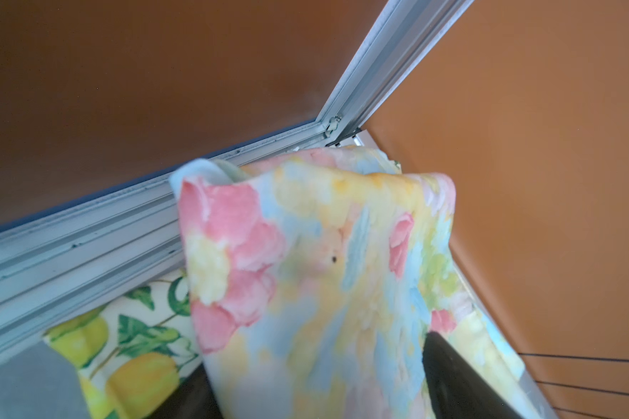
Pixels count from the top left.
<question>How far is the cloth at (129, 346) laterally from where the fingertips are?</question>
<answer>left: 8.3 centimeters</answer>
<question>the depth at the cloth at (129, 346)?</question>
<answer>around 9.6 centimeters</answer>
